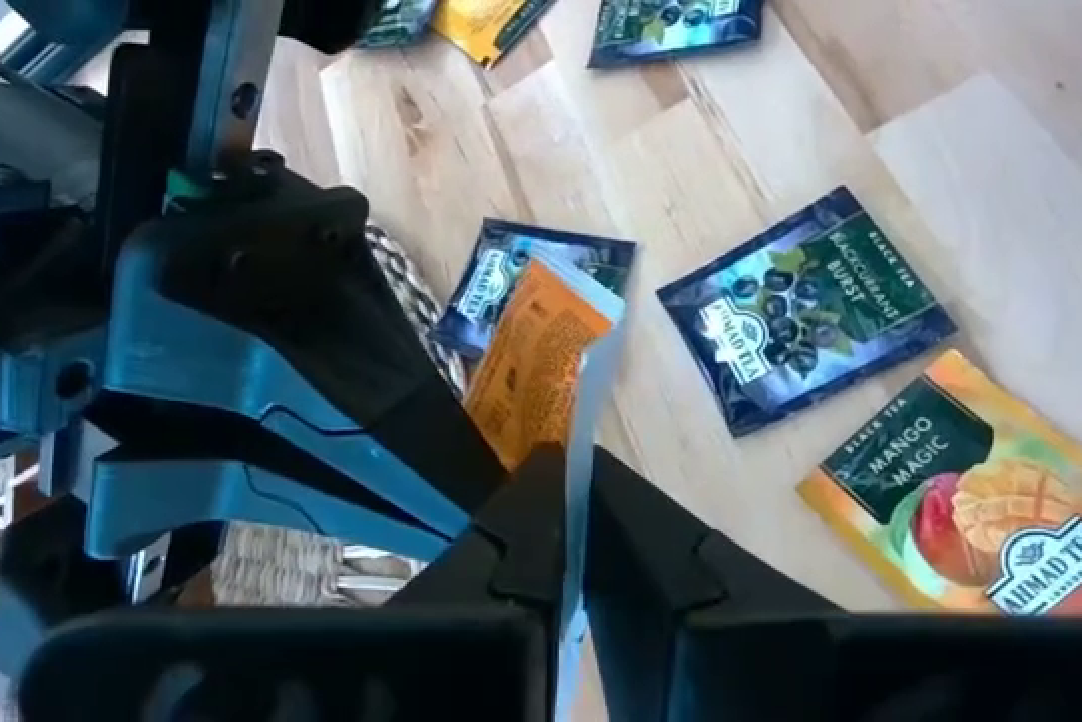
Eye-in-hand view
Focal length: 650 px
Q: Need the farther of the mango packet seen at (x=966, y=492) and the blue blackcurrant packet seen at (x=814, y=309) from the camera.
[A] the mango packet [B] the blue blackcurrant packet
A: B
Q: How much is the width of the blue blackcurrant packet seen at (x=814, y=309)?
[A] 7.7 inches [B] 4.7 inches [C] 2.9 inches
A: C
